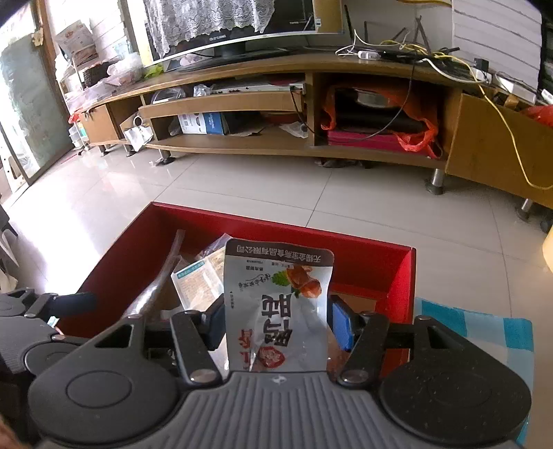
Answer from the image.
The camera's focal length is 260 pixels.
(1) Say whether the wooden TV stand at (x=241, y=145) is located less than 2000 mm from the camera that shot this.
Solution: Yep
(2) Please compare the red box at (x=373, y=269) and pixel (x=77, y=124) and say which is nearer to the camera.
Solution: The red box at (x=373, y=269)
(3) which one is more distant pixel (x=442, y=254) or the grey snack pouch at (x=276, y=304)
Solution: Pixel (x=442, y=254)
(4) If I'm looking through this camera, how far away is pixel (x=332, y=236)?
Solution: 206 mm
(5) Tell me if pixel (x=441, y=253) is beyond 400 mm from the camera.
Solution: Yep
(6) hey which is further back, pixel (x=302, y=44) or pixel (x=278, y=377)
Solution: Pixel (x=302, y=44)
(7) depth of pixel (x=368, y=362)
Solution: 62 mm
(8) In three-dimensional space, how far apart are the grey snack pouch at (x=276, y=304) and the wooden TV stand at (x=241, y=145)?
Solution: 780 mm
